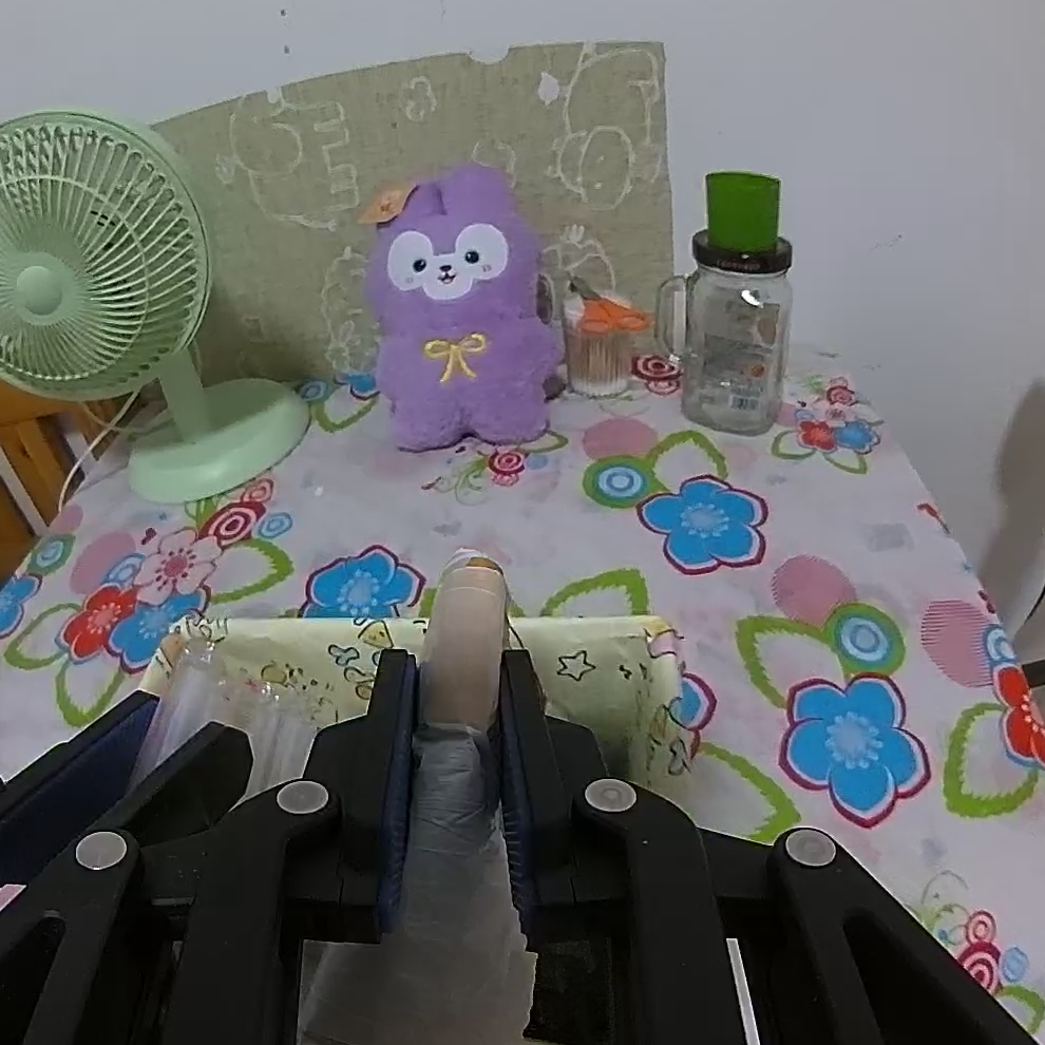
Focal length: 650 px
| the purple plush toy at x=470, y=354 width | 11.9 cm |
